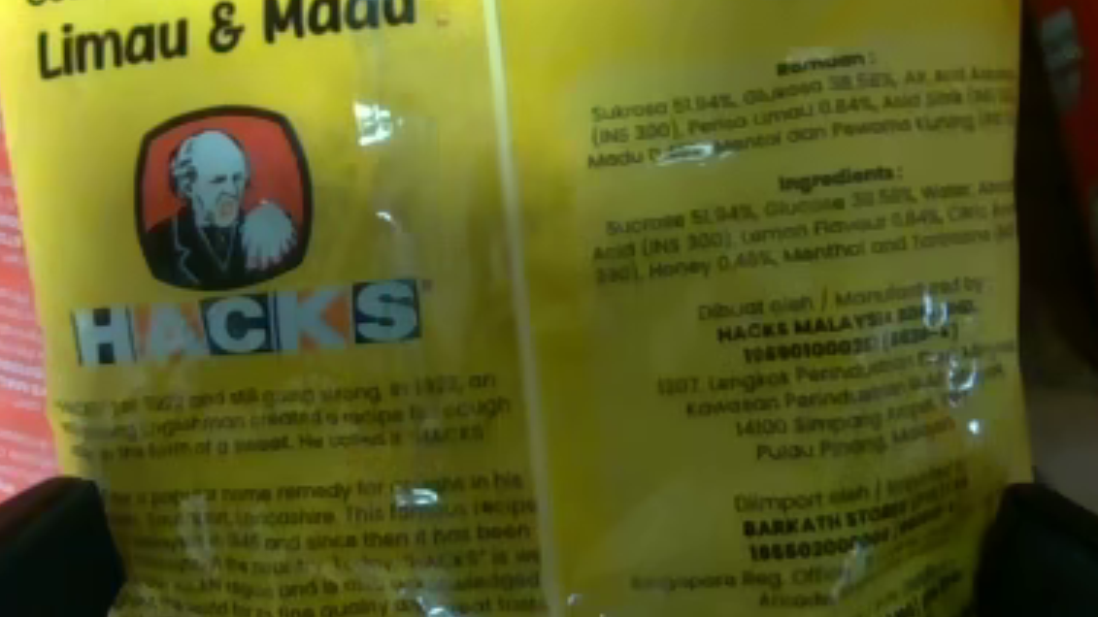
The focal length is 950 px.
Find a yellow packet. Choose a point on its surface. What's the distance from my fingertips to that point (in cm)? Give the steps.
Where the fingertips would meet: pixel (527, 533), depth ≈ 9.5 cm
Yellow packet: pixel (508, 4), depth ≈ 8.5 cm
Ahead = object depth - fingertip depth = 8.5 - 9.5 = -1.0 cm
Right of the fingertips ≈ -0.2 cm
Down from the fingertips ≈ -5.1 cm
Distance = √(ahead² + right² + down²) = √((-1.0)² + (-0.2)² + (-5.1)²) = 5.2 cm
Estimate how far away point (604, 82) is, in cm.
8.5
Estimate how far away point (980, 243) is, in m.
0.08
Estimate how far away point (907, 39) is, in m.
0.09
